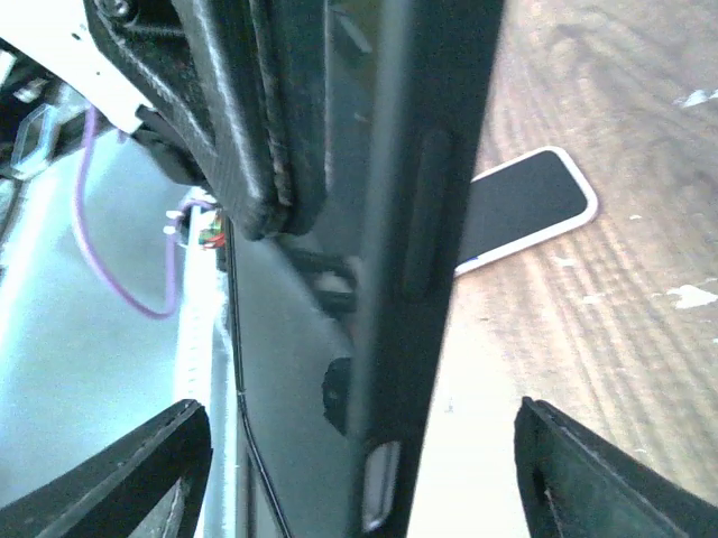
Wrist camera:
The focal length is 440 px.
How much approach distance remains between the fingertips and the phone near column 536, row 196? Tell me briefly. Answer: The phone near column 536, row 196: 25.8 cm.
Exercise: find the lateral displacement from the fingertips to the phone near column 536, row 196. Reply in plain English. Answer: 13.4 cm right to line up with the phone near column 536, row 196.
